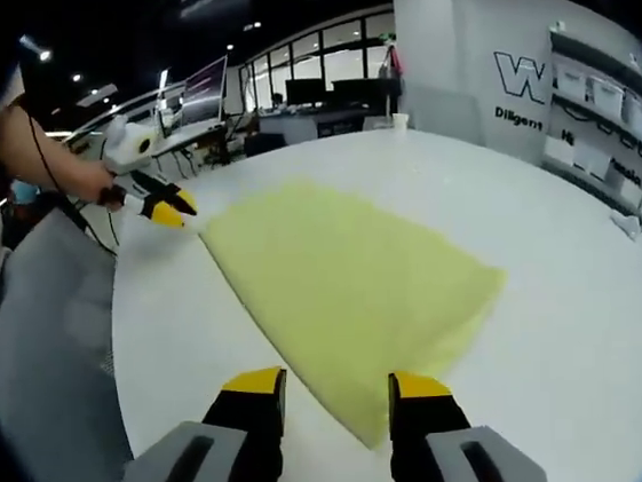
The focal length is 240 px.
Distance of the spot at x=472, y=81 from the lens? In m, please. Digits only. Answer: 1.71
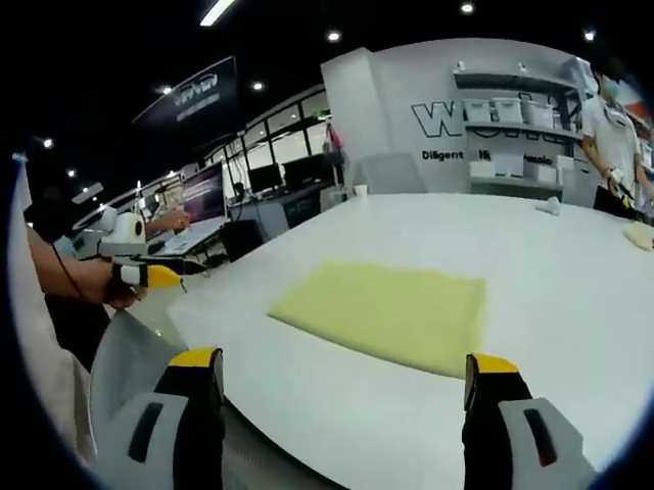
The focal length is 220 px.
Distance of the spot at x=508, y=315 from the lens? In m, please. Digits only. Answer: 0.25
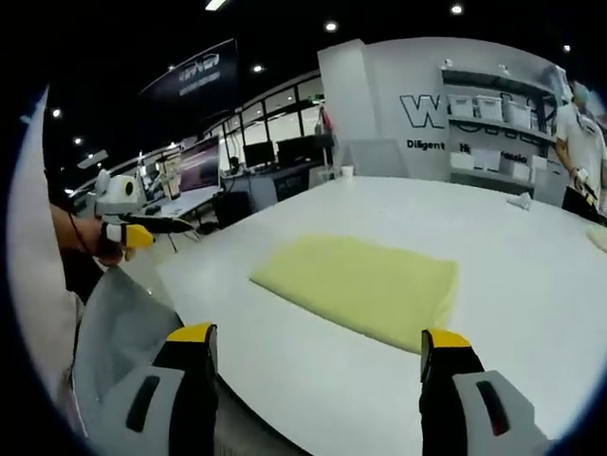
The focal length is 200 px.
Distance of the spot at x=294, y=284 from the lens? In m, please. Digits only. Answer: 0.36
